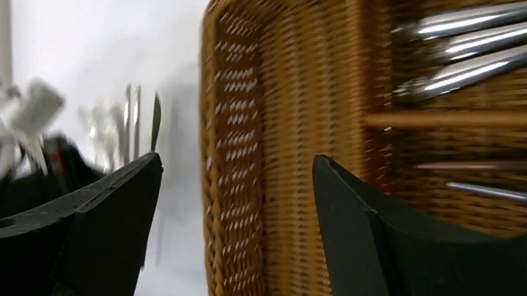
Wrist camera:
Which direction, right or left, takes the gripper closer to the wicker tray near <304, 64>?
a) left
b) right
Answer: b
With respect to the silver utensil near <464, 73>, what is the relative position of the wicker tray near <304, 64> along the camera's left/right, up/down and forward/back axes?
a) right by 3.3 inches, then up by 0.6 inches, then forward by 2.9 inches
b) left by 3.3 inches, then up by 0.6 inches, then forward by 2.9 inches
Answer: b
